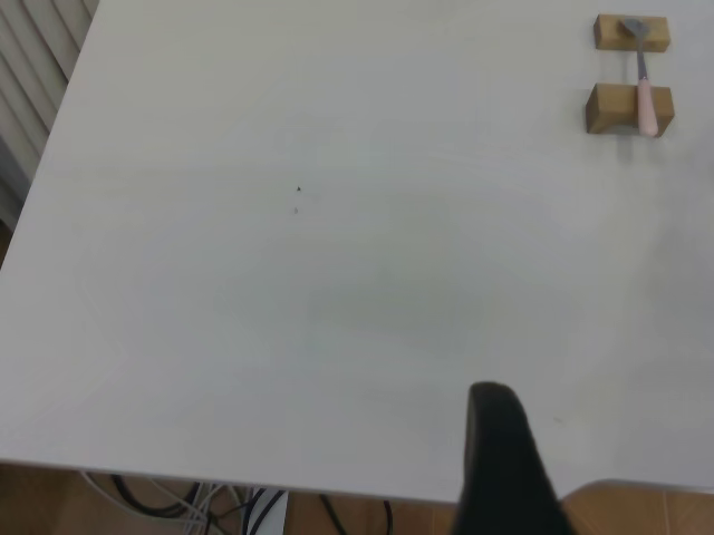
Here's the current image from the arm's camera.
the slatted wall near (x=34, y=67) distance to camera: 0.815 m
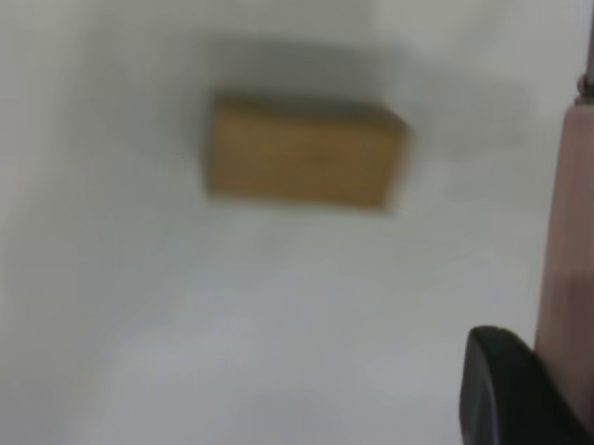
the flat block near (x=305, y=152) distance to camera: 0.204 m
